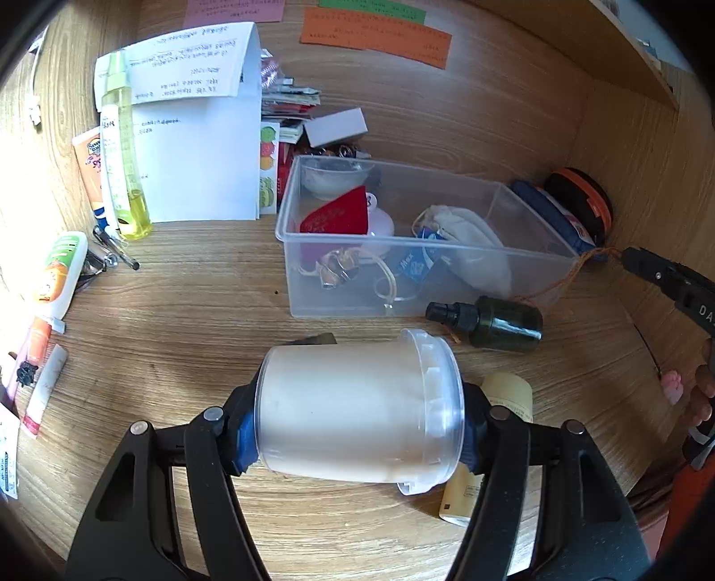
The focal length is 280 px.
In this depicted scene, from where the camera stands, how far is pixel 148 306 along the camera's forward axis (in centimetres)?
17.5

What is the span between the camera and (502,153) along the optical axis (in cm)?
38.9

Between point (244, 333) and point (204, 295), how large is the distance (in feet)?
0.18

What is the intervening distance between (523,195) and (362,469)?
1.612ft

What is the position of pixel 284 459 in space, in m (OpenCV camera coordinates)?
(-0.022, 0.053, 0.071)

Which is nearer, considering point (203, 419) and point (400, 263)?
point (203, 419)

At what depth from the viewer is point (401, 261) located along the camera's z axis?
0.17m

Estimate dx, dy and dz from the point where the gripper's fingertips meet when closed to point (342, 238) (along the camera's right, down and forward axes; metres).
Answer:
(-0.008, -0.062, 0.018)

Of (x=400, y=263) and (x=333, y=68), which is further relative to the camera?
(x=333, y=68)

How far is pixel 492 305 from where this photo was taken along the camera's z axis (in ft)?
0.59

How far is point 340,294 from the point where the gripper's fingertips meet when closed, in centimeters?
6.3

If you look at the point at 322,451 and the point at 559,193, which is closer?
the point at 322,451

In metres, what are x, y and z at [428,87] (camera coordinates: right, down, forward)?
(0.104, -0.292, 0.310)

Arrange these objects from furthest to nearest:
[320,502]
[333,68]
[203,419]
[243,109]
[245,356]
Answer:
[333,68] → [243,109] → [245,356] → [320,502] → [203,419]

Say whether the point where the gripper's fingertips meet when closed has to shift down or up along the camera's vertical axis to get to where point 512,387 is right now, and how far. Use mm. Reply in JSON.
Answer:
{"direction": "down", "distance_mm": 27}

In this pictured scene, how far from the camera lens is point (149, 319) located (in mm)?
167

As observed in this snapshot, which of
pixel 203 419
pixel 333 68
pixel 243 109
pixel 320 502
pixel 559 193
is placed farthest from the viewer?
pixel 559 193

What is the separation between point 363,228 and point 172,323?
163mm

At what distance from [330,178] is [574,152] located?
0.49 meters

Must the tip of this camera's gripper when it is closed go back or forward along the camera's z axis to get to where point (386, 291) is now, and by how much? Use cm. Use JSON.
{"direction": "forward", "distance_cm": 5.7}

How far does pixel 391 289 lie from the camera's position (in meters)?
0.19

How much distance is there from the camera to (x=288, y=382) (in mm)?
82

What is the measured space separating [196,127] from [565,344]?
430 millimetres

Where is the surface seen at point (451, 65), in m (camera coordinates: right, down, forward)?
(0.137, -0.326, 0.283)

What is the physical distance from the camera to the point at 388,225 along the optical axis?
0.24 m

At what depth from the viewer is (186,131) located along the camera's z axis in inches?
8.08

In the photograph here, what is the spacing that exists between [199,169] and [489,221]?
355 mm
